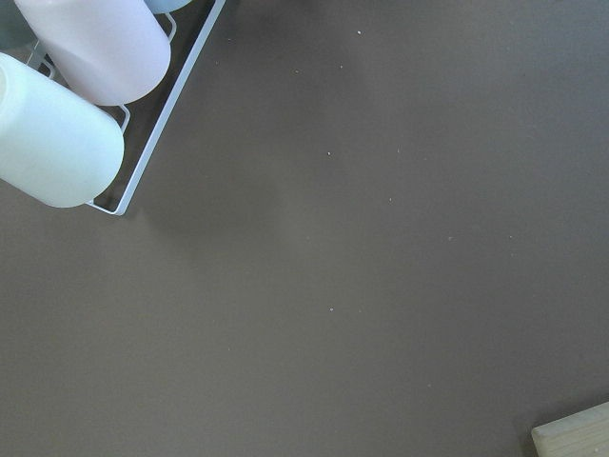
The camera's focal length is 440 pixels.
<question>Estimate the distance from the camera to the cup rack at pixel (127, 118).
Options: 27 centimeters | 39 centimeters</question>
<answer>39 centimeters</answer>
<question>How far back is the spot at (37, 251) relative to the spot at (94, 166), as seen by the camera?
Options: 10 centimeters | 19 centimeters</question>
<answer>10 centimeters</answer>
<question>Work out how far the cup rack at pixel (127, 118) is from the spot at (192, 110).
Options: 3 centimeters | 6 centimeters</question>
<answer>6 centimeters</answer>
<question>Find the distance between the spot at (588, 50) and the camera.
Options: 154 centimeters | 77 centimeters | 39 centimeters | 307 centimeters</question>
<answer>39 centimeters</answer>
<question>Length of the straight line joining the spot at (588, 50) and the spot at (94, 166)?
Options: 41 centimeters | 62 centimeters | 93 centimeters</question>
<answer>41 centimeters</answer>
